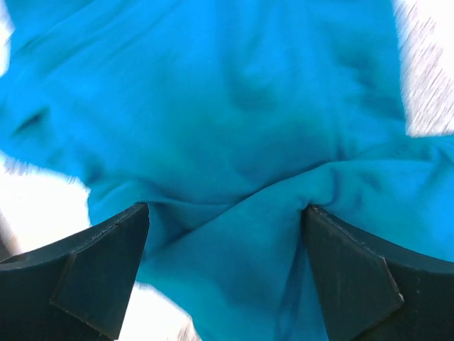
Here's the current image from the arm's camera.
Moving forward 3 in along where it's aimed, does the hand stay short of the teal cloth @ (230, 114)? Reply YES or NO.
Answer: NO
